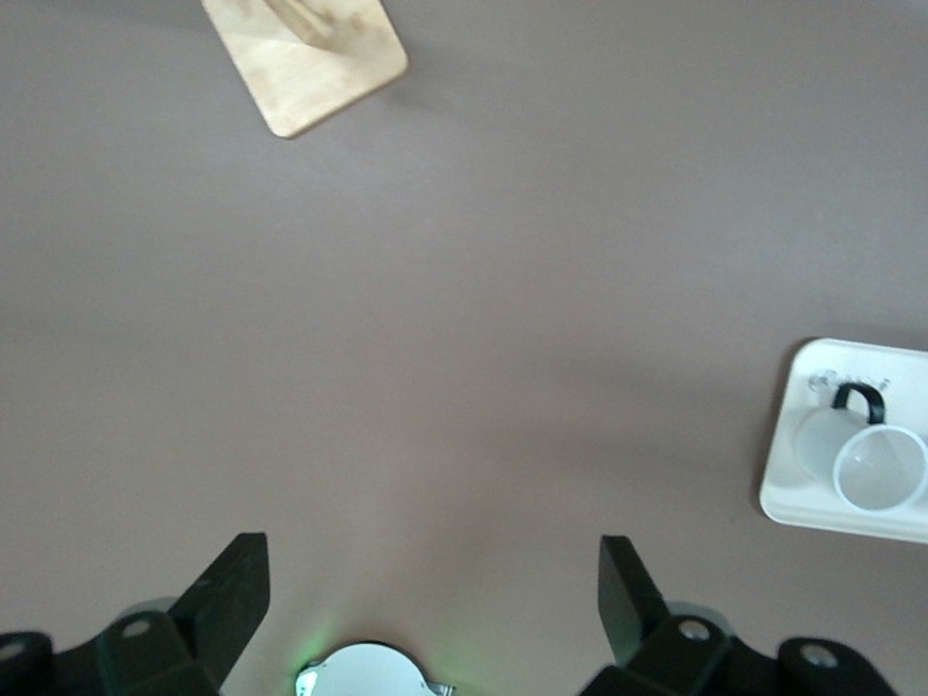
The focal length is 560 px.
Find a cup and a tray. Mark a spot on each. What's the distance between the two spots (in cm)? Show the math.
Cup: pixel (877, 467), depth ≈ 59.0 cm
Tray: pixel (801, 496), depth ≈ 65.5 cm
Offset in the image plane ≈ 6.4 cm
Depth offset = 65.5 - 59.0 = 6.5 cm
Straight-line distance = √(offset in the image plane² + depth offset²) = √(6.4² + 6.5²) = 9.1 cm
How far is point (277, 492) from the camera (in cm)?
67.2
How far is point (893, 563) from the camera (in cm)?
67.1
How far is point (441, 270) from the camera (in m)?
0.620
